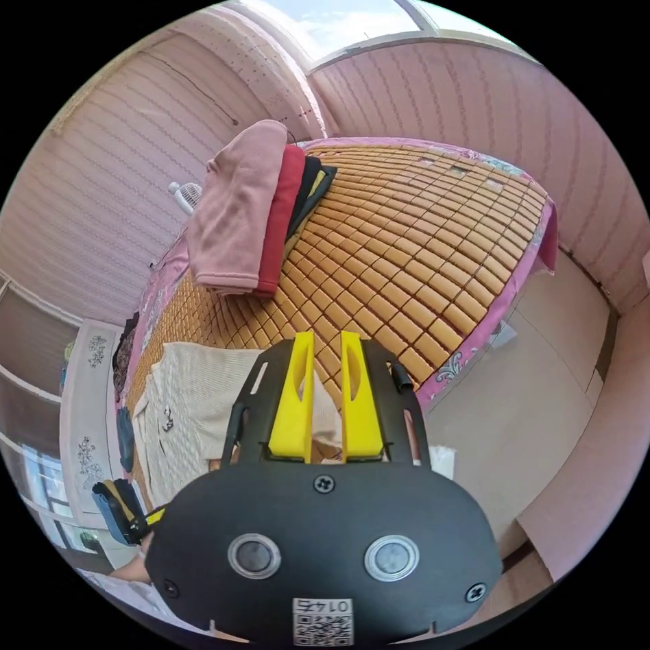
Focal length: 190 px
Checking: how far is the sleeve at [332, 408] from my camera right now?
The camera sees the sleeve at [332, 408] at a depth of 20.5 cm.
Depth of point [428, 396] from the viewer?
Point [428, 396] is at a depth of 19.2 cm.
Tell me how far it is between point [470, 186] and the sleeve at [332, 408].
The Euclidean distance from point [470, 186] to the sleeve at [332, 408] measures 39.6 cm.
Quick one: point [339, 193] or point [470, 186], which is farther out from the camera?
Measured from the camera, the farther of point [470, 186] and point [339, 193] is point [339, 193].
